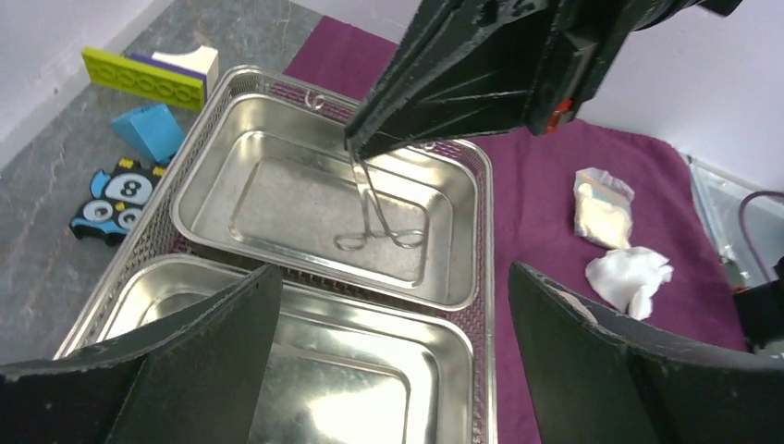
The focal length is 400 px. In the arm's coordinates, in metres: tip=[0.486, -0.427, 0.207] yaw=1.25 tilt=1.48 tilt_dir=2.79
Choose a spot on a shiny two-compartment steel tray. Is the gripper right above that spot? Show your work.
Shiny two-compartment steel tray: at (368, 375)
Spot straight below the gripper: (325, 380)
Error right in the image ≈ 0.033 m
Error up in the image ≈ 0.006 m
Image right, in the arm's axes = (cos(yaw), sin(yaw)) = (cos(1.25), sin(1.25)) = (0.315, 0.949)
Image up, in the arm's axes = (-sin(yaw), cos(yaw)) = (-0.949, 0.315)
Move = error right * image right + error up * image up = 0.033 * (0.315, 0.949) + 0.006 * (-0.949, 0.315) = (0.005, 0.033) m
Goal = tip + move = (0.486, -0.427) + (0.005, 0.033) = (0.491, -0.394) m
Length of the move = sqrt(0.005^2 + 0.033^2) = 0.033 m
Lined up (within 0.02 m)? 0.033 >= 0.02, so no
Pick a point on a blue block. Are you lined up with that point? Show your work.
Blue block: at (148, 129)
Spot straight below the gripper: (325, 380)
Error right in the image ≈ -0.166 m
Error up in the image ≈ 0.178 m
Image right, in the arm's axes = (cos(yaw), sin(yaw)) = (cos(1.25), sin(1.25)) = (0.315, 0.949)
Image up, in the arm's axes = (-sin(yaw), cos(yaw)) = (-0.949, 0.315)
Move = error right * image right + error up * image up = -0.166 * (0.315, 0.949) + 0.178 * (-0.949, 0.315) = (-0.221, -0.101) m
Goal = tip + move = (0.486, -0.427) + (-0.221, -0.101) = (0.265, -0.528) m
Length of the move = sqrt((-0.221)^2 + (-0.101)^2) = 0.243 m
Lined up (within 0.02 m)? 0.243 >= 0.02, so no
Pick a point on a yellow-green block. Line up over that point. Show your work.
Yellow-green block: at (118, 73)
Spot straight below the gripper: (325, 380)
Error right in the image ≈ -0.212 m
Error up in the image ≈ 0.241 m
Image right, in the arm's axes = (cos(yaw), sin(yaw)) = (cos(1.25), sin(1.25)) = (0.315, 0.949)
Image up, in the arm's axes = (-sin(yaw), cos(yaw)) = (-0.949, 0.315)
Move = error right * image right + error up * image up = -0.212 * (0.315, 0.949) + 0.241 * (-0.949, 0.315) = (-0.295, -0.125) m
Goal = tip + move = (0.486, -0.427) + (-0.295, -0.125) = (0.191, -0.552) m
Length of the move = sqrt((-0.295)^2 + (-0.125)^2) = 0.320 m
Lined up before the move (within 0.02 m)? 0.320 >= 0.02, so no
